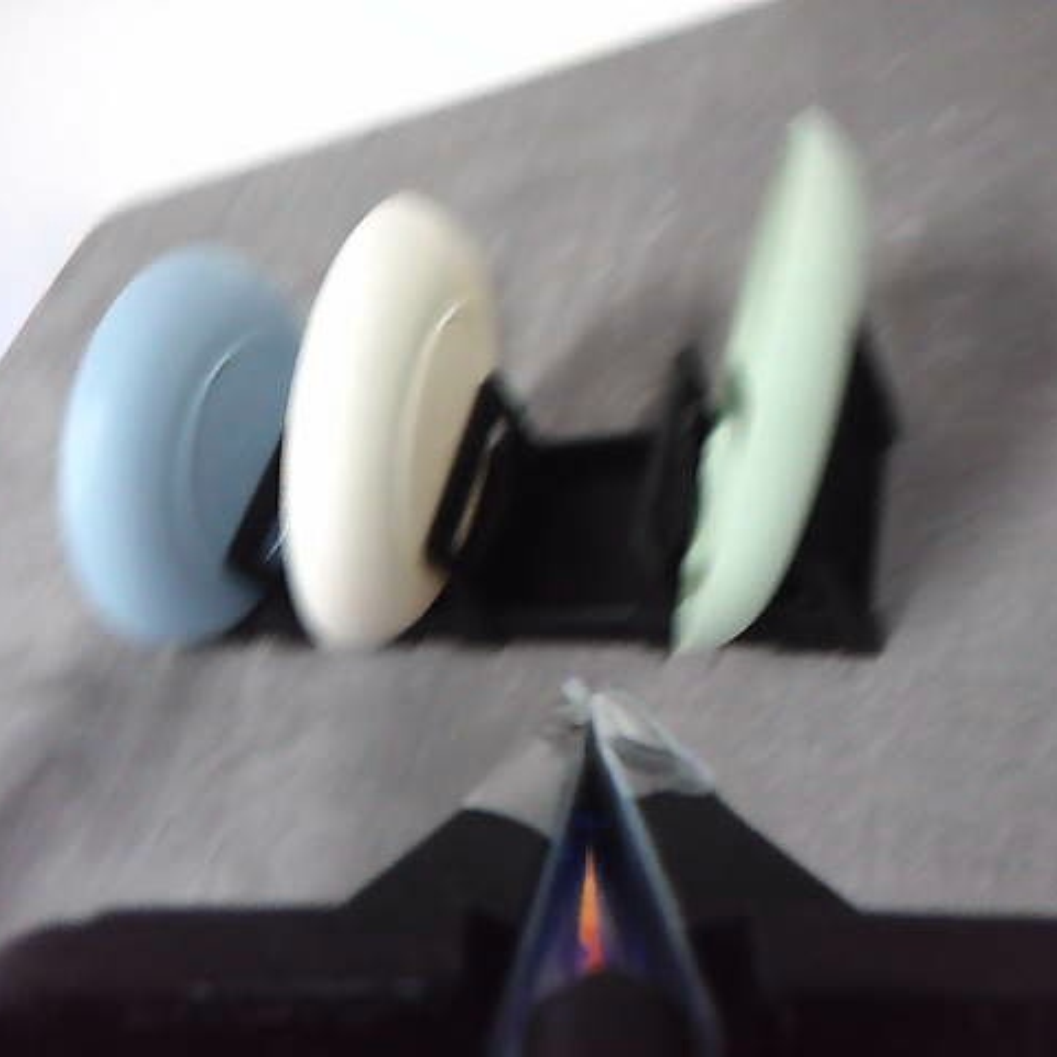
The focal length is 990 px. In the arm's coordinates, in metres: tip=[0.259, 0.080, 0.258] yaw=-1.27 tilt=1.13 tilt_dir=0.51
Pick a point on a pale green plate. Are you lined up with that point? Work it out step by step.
Pale green plate: at (774, 375)
Where the gripper would land, going straight down: below the image
Gap right in the image: about 0.023 m
Gap up in the image: about 0.139 m
Image right, in the arm's axes = (cos(yaw), sin(yaw)) = (cos(-1.27), sin(-1.27)) = (0.296, -0.955)
Image up, in the arm's axes = (-sin(yaw), cos(yaw)) = (0.955, 0.296)
Move = gap right * image right + gap up * image up = 0.023 * (0.296, -0.955) + 0.139 * (0.955, 0.296) = (0.140, 0.019) m
New position = tip + move = (0.259, 0.080) + (0.140, 0.019) = (0.399, 0.099) m
Distance to move = sqrt(0.140^2 + 0.019^2) = 0.141 m
Lined up (within 0.02 m)? 0.141 >= 0.02, so no
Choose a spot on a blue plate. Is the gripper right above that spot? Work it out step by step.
Blue plate: at (168, 441)
Where the gripper would land, going straight down: below the image
Gap right in the image: about -0.245 m
Gap up in the image: about 0.246 m
Image right, in the arm's axes = (cos(yaw), sin(yaw)) = (cos(-1.27), sin(-1.27)) = (0.296, -0.955)
Image up, in the arm's axes = (-sin(yaw), cos(yaw)) = (0.955, 0.296)
Move = gap right * image right + gap up * image up = -0.245 * (0.296, -0.955) + 0.246 * (0.955, 0.296) = (0.162, 0.307) m
New position = tip + move = (0.259, 0.080) + (0.162, 0.307) = (0.421, 0.387) m
Distance to move = sqrt(0.162^2 + 0.307^2) = 0.347 m
Lined up (within 0.02 m)? 0.347 >= 0.02, so no
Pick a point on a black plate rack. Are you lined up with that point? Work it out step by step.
Black plate rack: at (586, 531)
Where the gripper would land, going straight down: below the image
Gap right in the image: about -0.101 m
Gap up in the image: about 0.251 m
Image right, in the arm's axes = (cos(yaw), sin(yaw)) = (cos(-1.27), sin(-1.27)) = (0.296, -0.955)
Image up, in the arm's axes = (-sin(yaw), cos(yaw)) = (0.955, 0.296)
Move = gap right * image right + gap up * image up = -0.101 * (0.296, -0.955) + 0.251 * (0.955, 0.296) = (0.210, 0.171) m
New position = tip + move = (0.259, 0.080) + (0.210, 0.171) = (0.469, 0.251) m
Distance to move = sqrt(0.210^2 + 0.171^2) = 0.271 m
Lined up (within 0.02 m)? 0.271 >= 0.02, so no
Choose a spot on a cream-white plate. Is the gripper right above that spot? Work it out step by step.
Cream-white plate: at (388, 406)
Where the gripper would land, going straight down: below the image
Gap right in the image: about -0.118 m
Gap up in the image: about 0.201 m
Image right, in the arm's axes = (cos(yaw), sin(yaw)) = (cos(-1.27), sin(-1.27)) = (0.296, -0.955)
Image up, in the arm's axes = (-sin(yaw), cos(yaw)) = (0.955, 0.296)
Move = gap right * image right + gap up * image up = -0.118 * (0.296, -0.955) + 0.201 * (0.955, 0.296) = (0.157, 0.172) m
New position = tip + move = (0.259, 0.080) + (0.157, 0.172) = (0.416, 0.252) m
Distance to move = sqrt(0.157^2 + 0.172^2) = 0.233 m
Lined up (within 0.02 m)? 0.233 >= 0.02, so no
